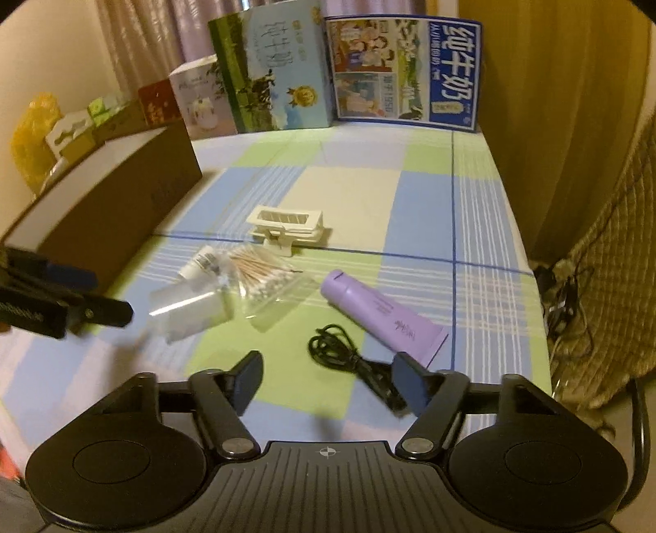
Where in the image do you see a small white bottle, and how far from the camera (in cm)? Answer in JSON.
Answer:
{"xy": [200, 261], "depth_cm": 31.0}

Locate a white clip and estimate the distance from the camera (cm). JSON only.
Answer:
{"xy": [286, 224], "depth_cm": 32.2}

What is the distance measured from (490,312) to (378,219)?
167 millimetres

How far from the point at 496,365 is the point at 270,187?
0.366 meters

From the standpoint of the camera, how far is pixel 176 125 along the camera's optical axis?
390 mm

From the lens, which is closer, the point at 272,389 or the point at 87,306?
the point at 87,306

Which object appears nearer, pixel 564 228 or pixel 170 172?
pixel 170 172

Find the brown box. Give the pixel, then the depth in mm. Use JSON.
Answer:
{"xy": [110, 204], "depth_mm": 313}

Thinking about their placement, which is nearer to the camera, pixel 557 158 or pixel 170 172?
pixel 170 172

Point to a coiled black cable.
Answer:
(349, 356)

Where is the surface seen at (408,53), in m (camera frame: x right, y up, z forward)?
(0.143, 0.407, 0.414)

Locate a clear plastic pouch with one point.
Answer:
(190,306)

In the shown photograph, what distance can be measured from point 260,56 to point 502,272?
0.533 m

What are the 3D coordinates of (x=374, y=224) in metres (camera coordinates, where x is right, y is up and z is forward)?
(0.055, 0.069, 0.347)

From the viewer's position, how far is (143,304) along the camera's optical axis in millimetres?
308

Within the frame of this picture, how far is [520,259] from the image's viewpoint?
0.286 m

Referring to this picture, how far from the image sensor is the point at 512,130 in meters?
0.539

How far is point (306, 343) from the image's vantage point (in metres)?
0.257

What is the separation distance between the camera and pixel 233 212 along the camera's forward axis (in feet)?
1.308

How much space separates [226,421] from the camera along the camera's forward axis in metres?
0.067

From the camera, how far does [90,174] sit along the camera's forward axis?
0.452 m

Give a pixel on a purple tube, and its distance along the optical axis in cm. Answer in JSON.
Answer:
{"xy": [383, 315], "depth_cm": 24.3}

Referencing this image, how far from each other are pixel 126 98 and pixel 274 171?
4.563ft
